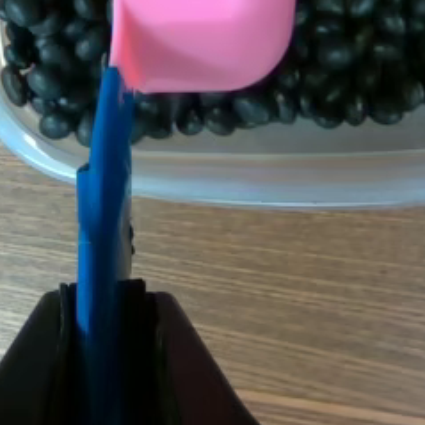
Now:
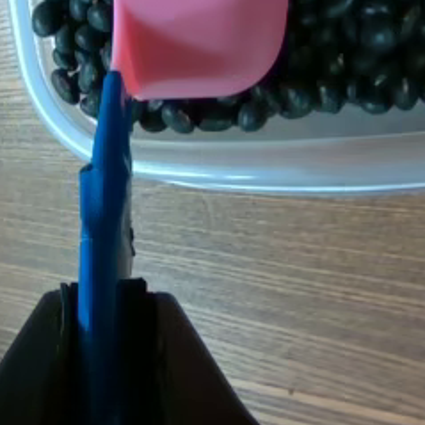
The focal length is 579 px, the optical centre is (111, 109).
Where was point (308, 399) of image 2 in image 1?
hidden
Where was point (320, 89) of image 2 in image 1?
[278, 100]
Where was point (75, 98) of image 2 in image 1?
[24, 96]
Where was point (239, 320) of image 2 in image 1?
hidden
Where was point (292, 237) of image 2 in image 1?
[217, 238]
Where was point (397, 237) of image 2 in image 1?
[316, 237]
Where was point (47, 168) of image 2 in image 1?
out of view
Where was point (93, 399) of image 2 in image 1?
on the gripper
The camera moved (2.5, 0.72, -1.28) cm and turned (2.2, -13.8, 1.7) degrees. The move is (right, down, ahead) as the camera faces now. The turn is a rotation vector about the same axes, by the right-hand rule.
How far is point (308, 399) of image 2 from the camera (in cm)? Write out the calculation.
Match in image 1: hidden, so can't triangulate
Depth by eye ≈ 21.5 cm
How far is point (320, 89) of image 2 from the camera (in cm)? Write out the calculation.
Match in image 1: (278, 100)
Lens distortion: small
Corrected for the turn = (278, 100) rotated by (-2.2, 13.8, -1.7) degrees = (444, 115)
Parallax in x = 444 − 320 = 124 px
Pixels from centre = 444 − 111 = 333 px
Depth = (focal length × move right − pixels from centre × move ahead) ÷ parallax = (579 × 2.5 − 333 × (-1.28)) ÷ 124 = (1447.5 − (-426.24)) ÷ 124 = 1873.74 ÷ 124 = 15.1 cm
